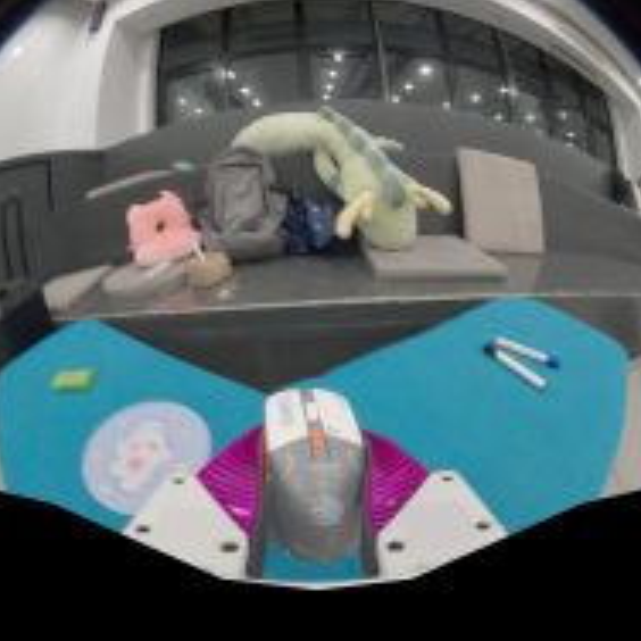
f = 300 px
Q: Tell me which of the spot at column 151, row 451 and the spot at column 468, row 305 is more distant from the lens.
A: the spot at column 468, row 305
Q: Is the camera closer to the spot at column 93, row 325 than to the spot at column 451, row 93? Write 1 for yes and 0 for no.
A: 1
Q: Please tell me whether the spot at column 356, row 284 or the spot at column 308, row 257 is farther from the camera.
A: the spot at column 308, row 257
